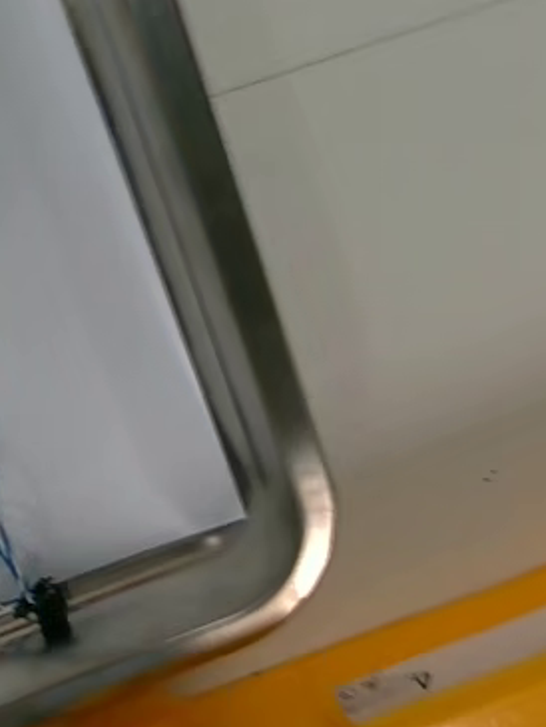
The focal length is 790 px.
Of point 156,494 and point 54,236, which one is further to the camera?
point 156,494

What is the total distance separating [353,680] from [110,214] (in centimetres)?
16.0

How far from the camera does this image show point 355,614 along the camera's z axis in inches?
10.48

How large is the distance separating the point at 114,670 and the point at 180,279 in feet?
0.36

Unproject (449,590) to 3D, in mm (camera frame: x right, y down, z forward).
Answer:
(59, 77, 272)

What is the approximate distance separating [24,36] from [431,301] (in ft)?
0.45

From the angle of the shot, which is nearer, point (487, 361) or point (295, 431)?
point (295, 431)

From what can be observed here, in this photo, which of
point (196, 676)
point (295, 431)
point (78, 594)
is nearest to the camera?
point (295, 431)

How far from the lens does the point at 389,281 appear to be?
0.795 feet

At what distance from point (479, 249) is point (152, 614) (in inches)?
5.74

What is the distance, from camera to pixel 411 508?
0.861 ft

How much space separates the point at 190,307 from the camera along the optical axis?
0.22 metres

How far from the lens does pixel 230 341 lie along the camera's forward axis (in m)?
0.21

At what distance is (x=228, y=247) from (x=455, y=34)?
0.313ft

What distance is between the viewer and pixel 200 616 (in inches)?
8.62

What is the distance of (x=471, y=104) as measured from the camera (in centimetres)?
23.7

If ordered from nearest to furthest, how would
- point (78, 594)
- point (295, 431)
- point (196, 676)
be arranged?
1. point (295, 431)
2. point (78, 594)
3. point (196, 676)

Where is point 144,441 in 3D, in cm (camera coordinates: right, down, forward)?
(-3.8, 2.3, 23.0)

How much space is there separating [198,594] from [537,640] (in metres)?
0.10

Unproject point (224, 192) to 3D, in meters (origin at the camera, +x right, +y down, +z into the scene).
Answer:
(-0.012, -0.042, 0.194)

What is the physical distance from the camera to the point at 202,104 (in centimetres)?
18.9

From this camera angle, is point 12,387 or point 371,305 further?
point 371,305

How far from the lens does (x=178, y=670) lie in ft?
0.72
